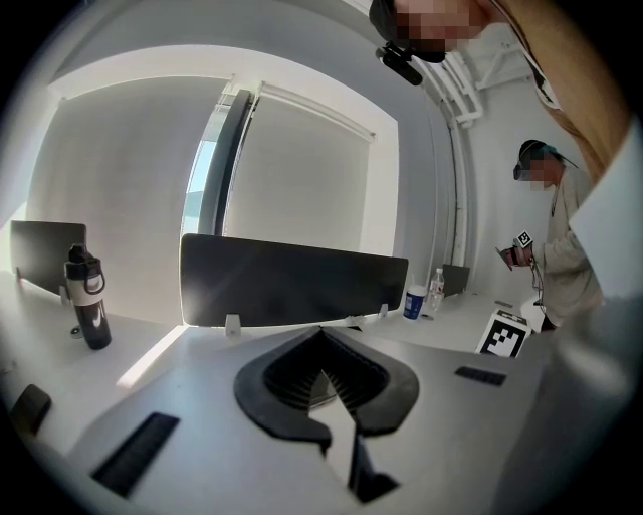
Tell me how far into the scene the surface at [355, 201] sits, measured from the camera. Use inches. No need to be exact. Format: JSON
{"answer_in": 31}

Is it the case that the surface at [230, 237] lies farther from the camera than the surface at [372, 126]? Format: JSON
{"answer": false}

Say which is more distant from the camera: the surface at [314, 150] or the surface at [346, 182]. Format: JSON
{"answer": "surface at [346, 182]"}

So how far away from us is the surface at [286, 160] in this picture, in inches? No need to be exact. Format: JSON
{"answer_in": 24}

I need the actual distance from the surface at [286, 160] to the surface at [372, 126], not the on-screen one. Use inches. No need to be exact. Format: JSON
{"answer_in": 23}

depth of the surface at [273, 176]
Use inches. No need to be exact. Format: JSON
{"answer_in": 23}

